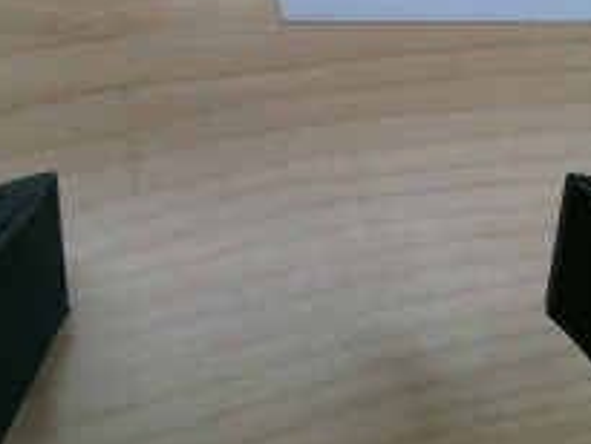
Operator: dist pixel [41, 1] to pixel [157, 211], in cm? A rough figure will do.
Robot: 6cm
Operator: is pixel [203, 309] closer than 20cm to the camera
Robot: yep
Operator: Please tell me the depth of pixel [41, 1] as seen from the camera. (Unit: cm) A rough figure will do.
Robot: 13cm
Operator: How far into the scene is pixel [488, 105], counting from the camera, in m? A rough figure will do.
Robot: 0.15m
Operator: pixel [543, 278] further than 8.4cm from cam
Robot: yep
